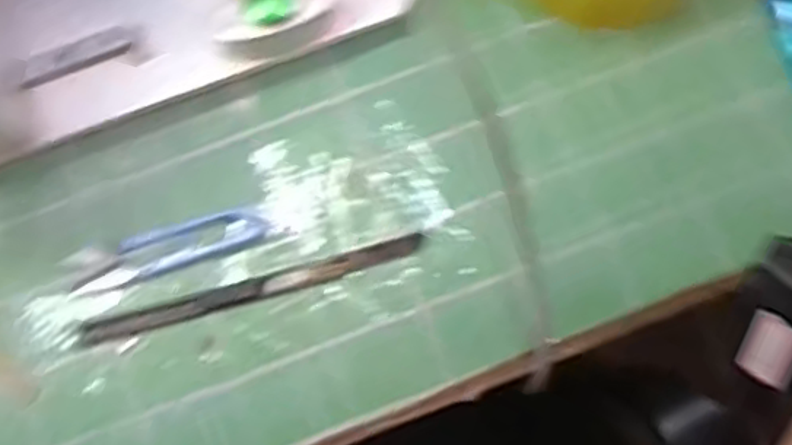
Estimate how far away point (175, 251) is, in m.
0.434
